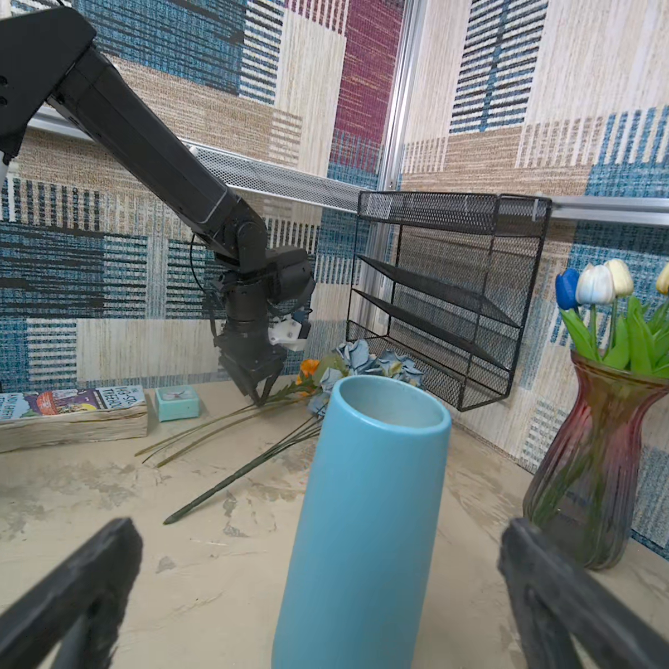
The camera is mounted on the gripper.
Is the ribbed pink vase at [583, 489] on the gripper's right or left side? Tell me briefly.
Going by the photo, right.
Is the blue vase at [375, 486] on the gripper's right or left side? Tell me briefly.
Going by the photo, right.
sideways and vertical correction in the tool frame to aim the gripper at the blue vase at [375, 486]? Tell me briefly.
Shift 3.2 cm to the right and 7.2 cm down.
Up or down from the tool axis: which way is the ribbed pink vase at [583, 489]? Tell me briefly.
Move the gripper down.
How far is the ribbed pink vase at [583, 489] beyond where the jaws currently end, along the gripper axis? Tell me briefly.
22.9 cm or so.
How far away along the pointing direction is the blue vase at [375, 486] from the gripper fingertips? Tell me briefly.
8.2 cm along the approach axis.
